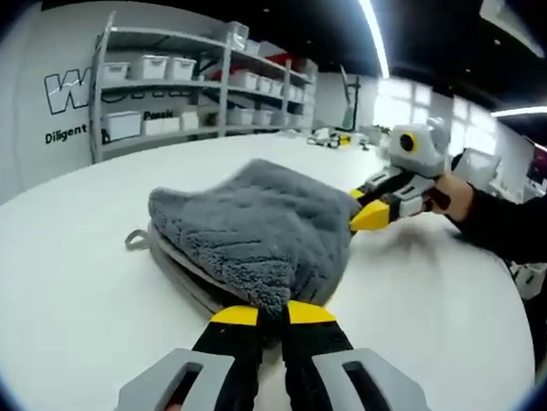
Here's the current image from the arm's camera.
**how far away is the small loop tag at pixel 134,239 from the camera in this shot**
8.2 inches

